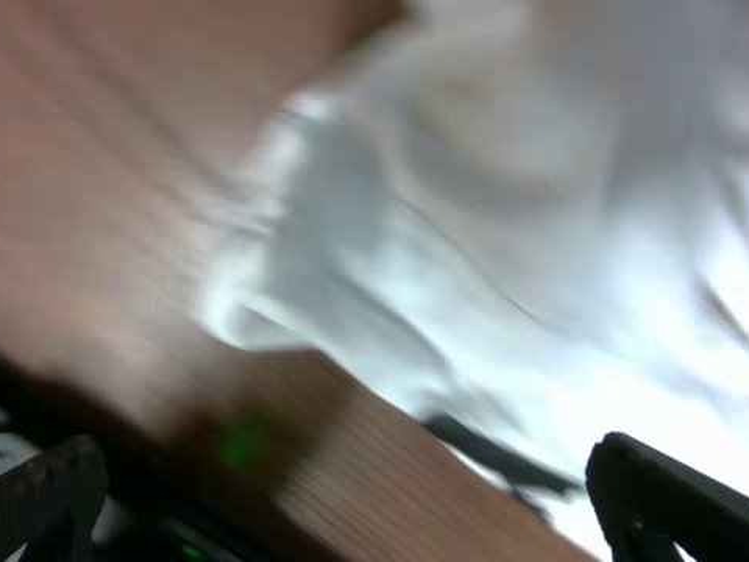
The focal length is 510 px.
Input: The white garment seen at (537, 227) closer than 4 inches to the fingertips? Write 1 for yes and 0 for no.
Output: 0
